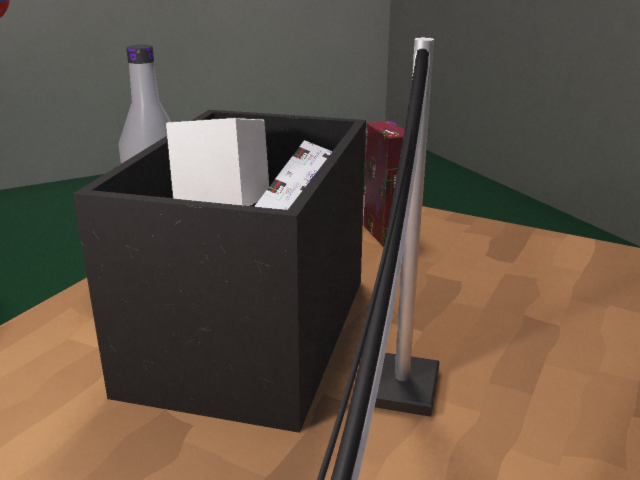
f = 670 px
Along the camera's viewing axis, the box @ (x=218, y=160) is 629 millimeters out.
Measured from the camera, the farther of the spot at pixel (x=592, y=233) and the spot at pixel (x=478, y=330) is the spot at pixel (x=592, y=233).
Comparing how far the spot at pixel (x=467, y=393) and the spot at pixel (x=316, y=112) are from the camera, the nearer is the spot at pixel (x=467, y=393).
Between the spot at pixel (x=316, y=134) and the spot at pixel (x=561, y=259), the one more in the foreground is the spot at pixel (x=316, y=134).
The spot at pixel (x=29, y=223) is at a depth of 3305 millimeters.
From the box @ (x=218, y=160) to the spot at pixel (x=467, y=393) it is 340 millimeters.
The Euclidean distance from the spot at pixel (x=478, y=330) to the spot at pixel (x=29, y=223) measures 3009 millimeters.
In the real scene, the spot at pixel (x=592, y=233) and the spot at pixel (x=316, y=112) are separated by 2027 millimeters, point to point.
